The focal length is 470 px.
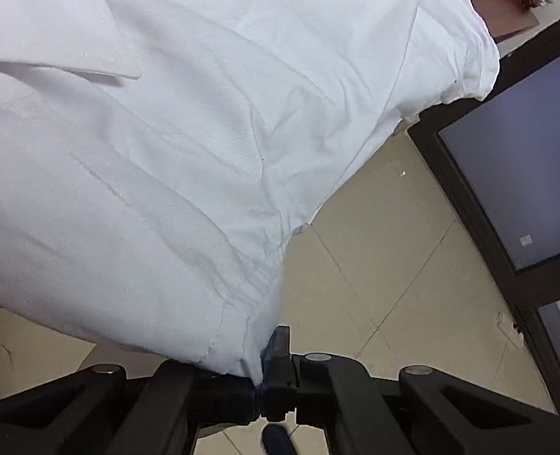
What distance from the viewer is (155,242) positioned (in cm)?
11.3

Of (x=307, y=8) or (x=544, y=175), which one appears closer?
(x=307, y=8)

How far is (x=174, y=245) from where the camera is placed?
0.396ft

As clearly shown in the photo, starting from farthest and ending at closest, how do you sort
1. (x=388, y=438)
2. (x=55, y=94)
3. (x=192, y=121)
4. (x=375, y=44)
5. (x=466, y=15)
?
(x=466, y=15) > (x=375, y=44) > (x=192, y=121) > (x=55, y=94) > (x=388, y=438)

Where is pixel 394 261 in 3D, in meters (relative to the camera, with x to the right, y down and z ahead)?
(0.394, 0.117, 1.581)

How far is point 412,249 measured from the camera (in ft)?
5.49

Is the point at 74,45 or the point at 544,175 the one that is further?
the point at 544,175

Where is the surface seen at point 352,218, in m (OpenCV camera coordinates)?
(0.234, -0.029, 1.515)

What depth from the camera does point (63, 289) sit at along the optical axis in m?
0.10

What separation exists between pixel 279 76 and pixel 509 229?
6.504 ft

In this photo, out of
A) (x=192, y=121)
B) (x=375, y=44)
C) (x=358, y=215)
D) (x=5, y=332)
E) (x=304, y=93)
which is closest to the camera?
(x=192, y=121)

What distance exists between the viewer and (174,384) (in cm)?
9.2

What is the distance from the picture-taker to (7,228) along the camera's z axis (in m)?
0.10

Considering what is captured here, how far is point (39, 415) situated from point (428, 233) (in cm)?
182.5

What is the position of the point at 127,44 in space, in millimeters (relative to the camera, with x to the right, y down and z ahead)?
(-56, -68, 158)

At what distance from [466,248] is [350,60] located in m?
1.86

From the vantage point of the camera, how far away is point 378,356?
1.36 metres

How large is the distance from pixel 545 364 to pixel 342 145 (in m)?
2.30

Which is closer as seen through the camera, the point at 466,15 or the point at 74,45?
the point at 74,45

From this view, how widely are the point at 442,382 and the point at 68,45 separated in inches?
5.68

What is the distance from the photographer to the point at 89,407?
0.253ft

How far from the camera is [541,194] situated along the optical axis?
1756mm

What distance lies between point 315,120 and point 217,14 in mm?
73
